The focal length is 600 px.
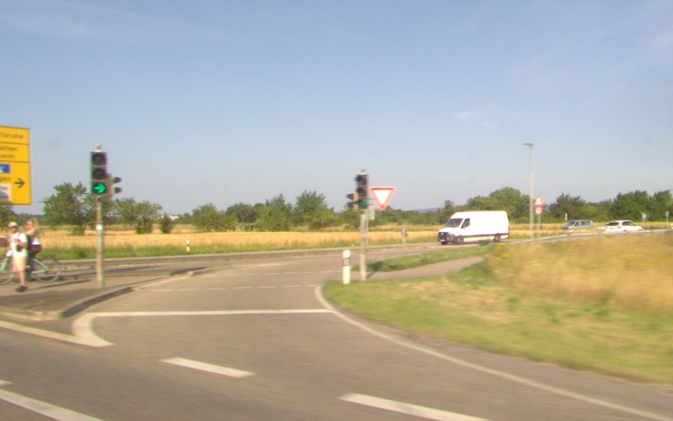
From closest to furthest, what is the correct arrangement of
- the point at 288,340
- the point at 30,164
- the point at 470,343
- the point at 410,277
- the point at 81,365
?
the point at 81,365 < the point at 470,343 < the point at 288,340 < the point at 30,164 < the point at 410,277

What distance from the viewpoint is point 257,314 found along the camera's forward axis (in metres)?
12.3

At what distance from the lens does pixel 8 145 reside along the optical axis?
63.6 ft

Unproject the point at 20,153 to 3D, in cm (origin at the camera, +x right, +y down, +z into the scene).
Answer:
(-928, -159, 1959)

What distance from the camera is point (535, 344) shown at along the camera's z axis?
8.22 metres

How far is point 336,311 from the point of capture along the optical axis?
1267 centimetres

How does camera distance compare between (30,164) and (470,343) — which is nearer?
(470,343)

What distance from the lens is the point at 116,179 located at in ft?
57.1

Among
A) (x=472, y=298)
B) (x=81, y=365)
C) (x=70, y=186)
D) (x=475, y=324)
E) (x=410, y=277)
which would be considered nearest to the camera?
(x=81, y=365)

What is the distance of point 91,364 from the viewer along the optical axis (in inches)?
307

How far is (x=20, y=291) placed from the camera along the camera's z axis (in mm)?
16461

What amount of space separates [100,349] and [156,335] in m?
1.21

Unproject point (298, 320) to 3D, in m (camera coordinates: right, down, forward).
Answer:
(-0.68, 1.99, 11.50)

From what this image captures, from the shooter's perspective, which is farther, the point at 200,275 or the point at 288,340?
the point at 200,275

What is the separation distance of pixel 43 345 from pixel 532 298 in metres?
10.5

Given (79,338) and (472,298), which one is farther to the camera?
(472,298)

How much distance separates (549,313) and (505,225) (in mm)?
38339

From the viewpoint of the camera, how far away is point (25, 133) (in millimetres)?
19698

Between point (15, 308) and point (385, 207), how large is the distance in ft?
35.9

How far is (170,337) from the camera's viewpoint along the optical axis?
31.4 feet

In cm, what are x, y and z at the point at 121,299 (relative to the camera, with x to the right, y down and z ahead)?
(-505, 207, 1524)

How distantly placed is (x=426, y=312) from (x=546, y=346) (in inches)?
167

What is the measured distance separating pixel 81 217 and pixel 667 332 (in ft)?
266
